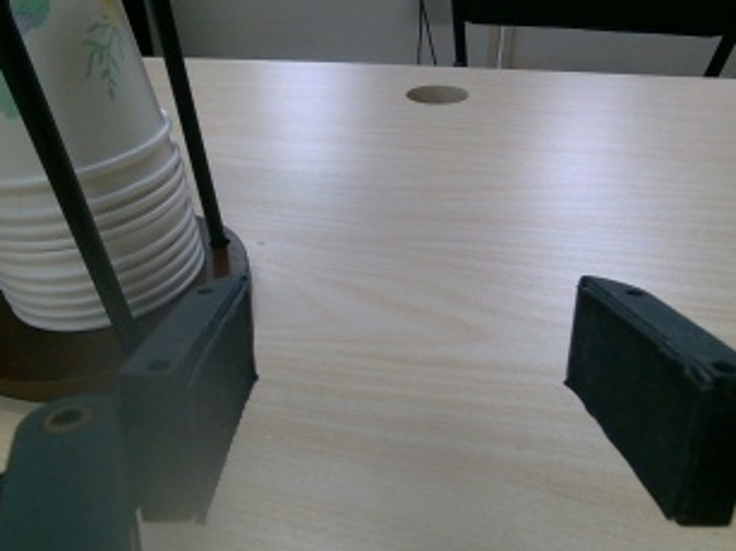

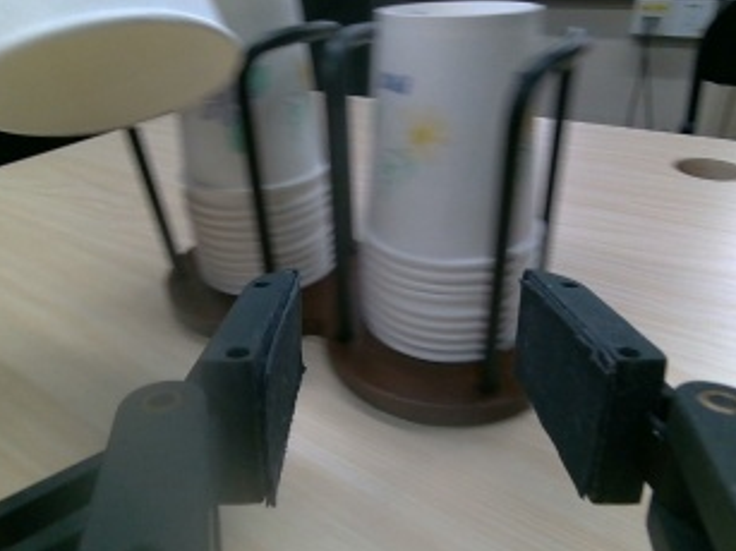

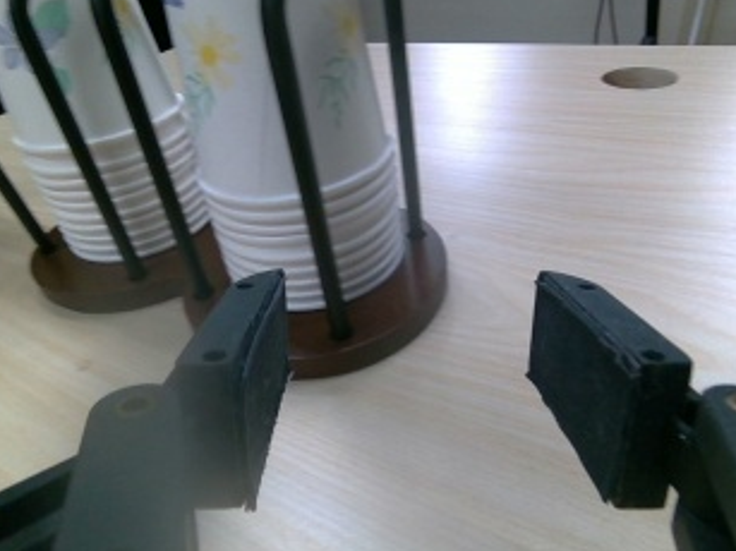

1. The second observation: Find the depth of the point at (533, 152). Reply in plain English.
It's 18.2 cm away.
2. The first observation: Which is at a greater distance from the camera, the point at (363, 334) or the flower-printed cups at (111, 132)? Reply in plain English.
The point at (363, 334) is the farther one.
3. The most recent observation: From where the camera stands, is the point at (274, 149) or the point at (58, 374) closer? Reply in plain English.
Should be the point at (274, 149).
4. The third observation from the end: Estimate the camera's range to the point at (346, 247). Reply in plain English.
23.7 cm.
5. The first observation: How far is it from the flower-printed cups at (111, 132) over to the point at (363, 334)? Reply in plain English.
Approximately 10.5 cm.
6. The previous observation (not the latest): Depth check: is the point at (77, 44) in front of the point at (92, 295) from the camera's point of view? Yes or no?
yes
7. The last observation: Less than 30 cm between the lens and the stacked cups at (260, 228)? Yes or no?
yes
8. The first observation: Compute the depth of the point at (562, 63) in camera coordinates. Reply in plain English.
It's 139.2 cm away.
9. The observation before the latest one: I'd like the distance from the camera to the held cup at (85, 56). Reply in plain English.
Roughly 12.4 cm.
